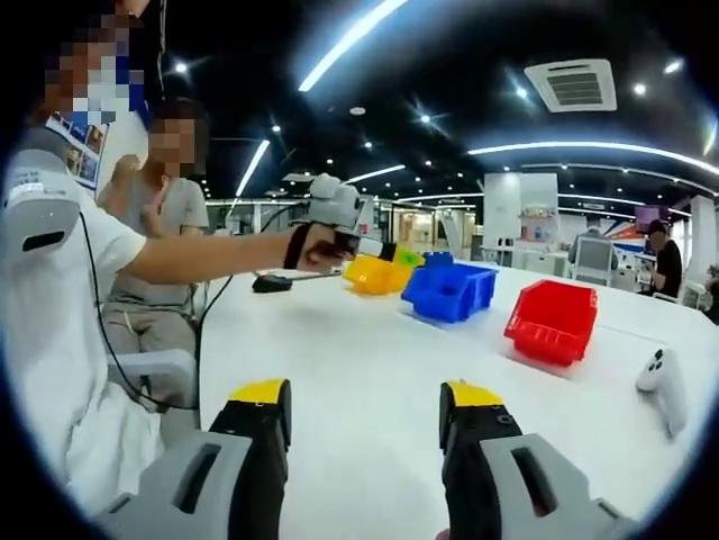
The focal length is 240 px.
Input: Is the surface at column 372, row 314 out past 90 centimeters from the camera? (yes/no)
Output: No.
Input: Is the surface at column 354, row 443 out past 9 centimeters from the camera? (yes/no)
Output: Yes.
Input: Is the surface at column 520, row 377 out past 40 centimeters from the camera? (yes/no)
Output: No.
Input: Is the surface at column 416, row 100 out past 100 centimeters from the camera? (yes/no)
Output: Yes.
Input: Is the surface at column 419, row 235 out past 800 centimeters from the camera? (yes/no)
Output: No.
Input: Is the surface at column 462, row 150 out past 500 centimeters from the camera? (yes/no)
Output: No.
